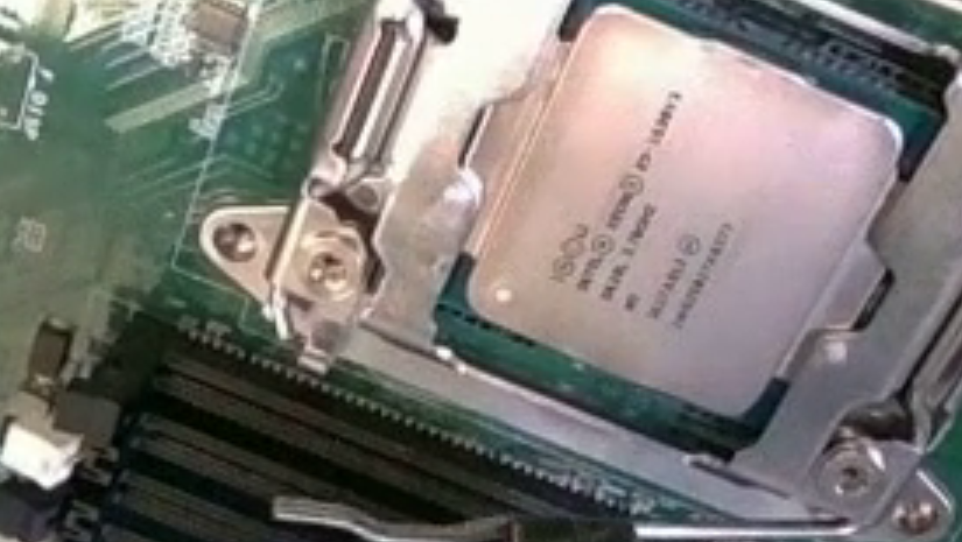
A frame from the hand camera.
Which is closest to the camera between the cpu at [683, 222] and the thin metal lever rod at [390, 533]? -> the cpu
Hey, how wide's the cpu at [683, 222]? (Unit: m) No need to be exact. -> about 0.04 metres
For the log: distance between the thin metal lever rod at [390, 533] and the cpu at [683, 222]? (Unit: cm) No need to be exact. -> about 6 centimetres
